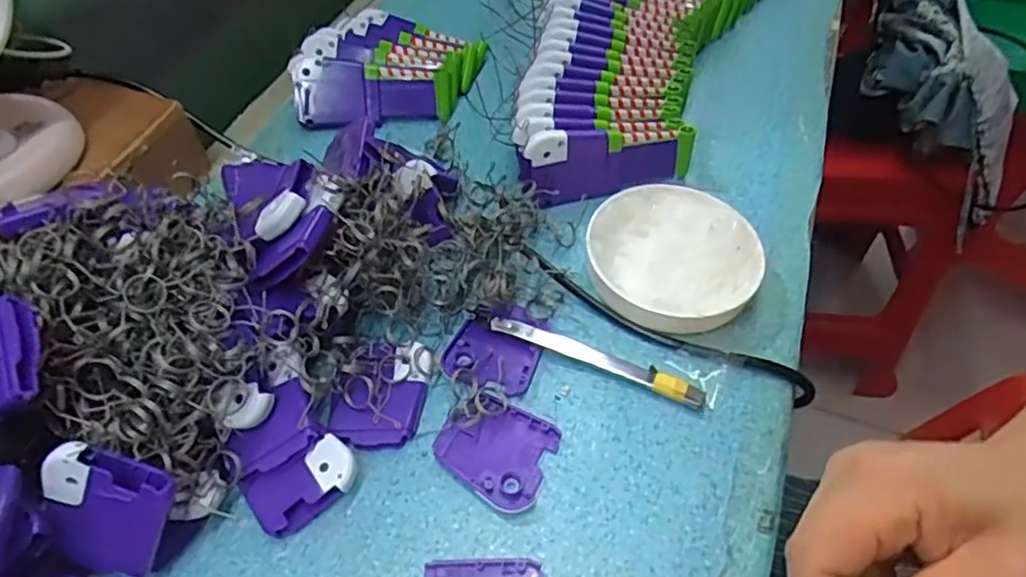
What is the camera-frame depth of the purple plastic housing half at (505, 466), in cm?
34.6
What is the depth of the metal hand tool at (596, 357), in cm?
37.2
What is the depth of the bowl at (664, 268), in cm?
40.5
